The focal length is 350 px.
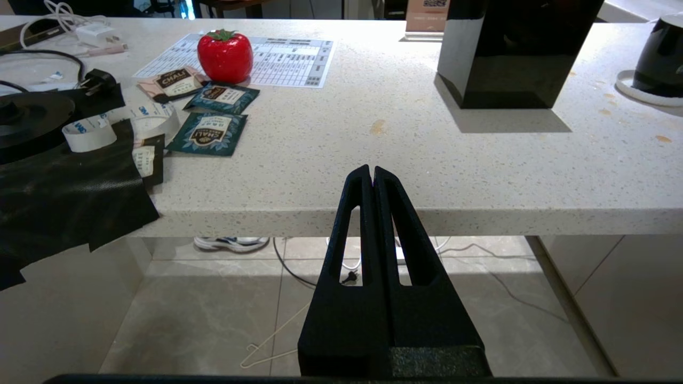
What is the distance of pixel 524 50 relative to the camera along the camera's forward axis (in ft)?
1.368

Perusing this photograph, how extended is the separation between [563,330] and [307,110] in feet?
3.834

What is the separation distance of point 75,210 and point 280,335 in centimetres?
91.7

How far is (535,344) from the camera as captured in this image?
3.617 ft

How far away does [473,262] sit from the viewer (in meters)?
1.331

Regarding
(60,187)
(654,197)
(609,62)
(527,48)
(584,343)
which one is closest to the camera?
(60,187)

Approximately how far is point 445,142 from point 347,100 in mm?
154

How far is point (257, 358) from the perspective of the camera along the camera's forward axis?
106.9 centimetres

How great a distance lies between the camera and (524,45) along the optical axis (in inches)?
16.25

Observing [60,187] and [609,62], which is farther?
[609,62]

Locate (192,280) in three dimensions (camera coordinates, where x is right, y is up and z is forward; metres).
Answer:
(-0.544, -0.300, 1.269)

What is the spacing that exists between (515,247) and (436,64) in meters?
1.046

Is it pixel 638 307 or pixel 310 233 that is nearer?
pixel 310 233

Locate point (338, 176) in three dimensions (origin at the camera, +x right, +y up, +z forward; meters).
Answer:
(-0.003, 0.022, 0.361)

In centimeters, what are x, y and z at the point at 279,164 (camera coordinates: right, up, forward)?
(-6.7, 3.6, 37.4)

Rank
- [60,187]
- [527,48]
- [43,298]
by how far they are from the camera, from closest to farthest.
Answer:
[60,187], [527,48], [43,298]

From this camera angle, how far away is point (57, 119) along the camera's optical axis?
0.389 metres

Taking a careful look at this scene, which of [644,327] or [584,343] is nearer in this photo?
[644,327]

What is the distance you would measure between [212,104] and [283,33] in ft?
1.084

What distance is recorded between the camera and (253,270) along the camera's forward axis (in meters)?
1.303

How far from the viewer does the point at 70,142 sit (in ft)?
1.198

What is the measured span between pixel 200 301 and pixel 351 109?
1.013 metres

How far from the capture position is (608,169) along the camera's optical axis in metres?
0.380
